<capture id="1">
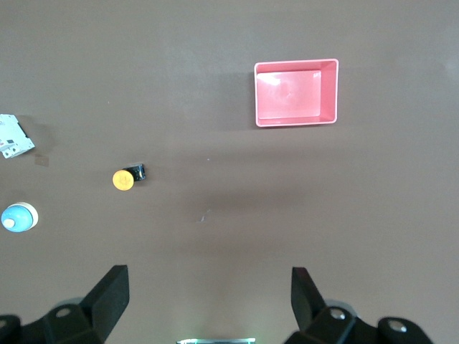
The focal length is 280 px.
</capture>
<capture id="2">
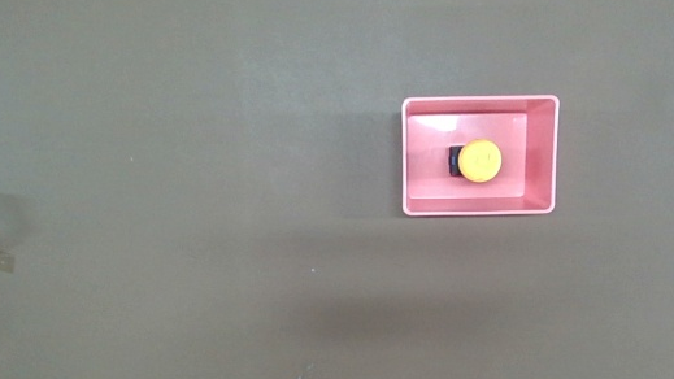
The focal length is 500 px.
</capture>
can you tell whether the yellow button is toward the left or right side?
right

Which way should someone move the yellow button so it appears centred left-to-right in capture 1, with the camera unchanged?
right

